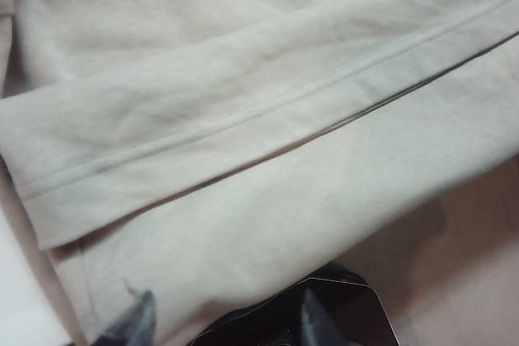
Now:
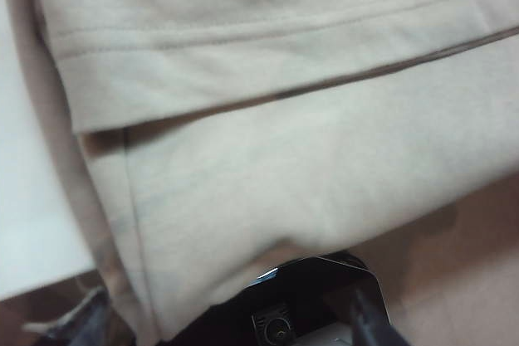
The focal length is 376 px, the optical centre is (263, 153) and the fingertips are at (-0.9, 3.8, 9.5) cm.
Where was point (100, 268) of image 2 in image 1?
[74, 342]
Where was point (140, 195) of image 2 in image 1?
[94, 286]
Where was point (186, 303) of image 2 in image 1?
out of view
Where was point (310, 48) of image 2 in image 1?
[221, 145]
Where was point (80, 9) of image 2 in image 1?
[33, 165]
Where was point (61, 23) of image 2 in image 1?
[21, 177]
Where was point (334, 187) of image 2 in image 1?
[251, 250]
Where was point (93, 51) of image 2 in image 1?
[46, 192]
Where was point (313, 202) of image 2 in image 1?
[233, 267]
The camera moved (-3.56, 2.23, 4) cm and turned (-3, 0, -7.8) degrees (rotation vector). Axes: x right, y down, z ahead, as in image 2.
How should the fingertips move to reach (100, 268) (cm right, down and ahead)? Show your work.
Match in image 1: (74, 342)
Lens distortion: small
Without the rotation = (74, 342) rotated by (3, 0, 7.8) degrees = (56, 292)
Disparity in x = 56 - 100 = -44 px
Pixels from centre = 56 - 263 = -207 px
Depth = (focal length * move right - pixels from centre * move ahead) / disparity = (376 * (-3.56) - (-207) * 4) / (-44) = (-1338.56 - (-828)) / (-44) = -510.56 / (-44) = 11.6 cm
Right of the camera = (x - centre x) * depth / focal length = (100 - 263) * 11.6 / 376 = -5.0 cm
Down from the camera = (y - centre y) * depth / focal length = (268 - 153) * 11.6 / 376 = 3.5 cm
From the fingertips = (right, down, depth) - fingertips = (-5.0, 3.5, 11.6) - (-0.9, 3.8, 9.5) = (-4.1, -0.3, 2.1) cm
Between the fingers? no
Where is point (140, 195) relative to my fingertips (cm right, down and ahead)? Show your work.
Match in image 1: (94, 286)
Lens distortion: small
Without the rotation = (94, 286) rotated by (3, 0, 7.8) degrees = (82, 241)
Disparity in x = 82 - 140 = -58 px
Pixels from centre = 82 - 263 = -181 px
Depth = (focal length * move right - pixels from centre * move ahead) / disparity = (376 * (-3.56) - (-181) * 4) / (-58) = (-1338.56 - (-724)) / (-58) = -614.56 / (-58) = 10.6 cm
Right of the camera = (x - centre x) * depth / focal length = (140 - 263) * 10.6 / 376 = -3.5 cm
Down from the camera = (y - centre y) * depth / focal length = (195 - 153) * 10.6 / 376 = 1.2 cm
From the fingertips = (right, down, depth) - fingertips = (-3.5, 1.2, 10.6) - (-0.9, 3.8, 9.5) = (-2.6, -2.6, 1.1) cm
Between the fingers? no
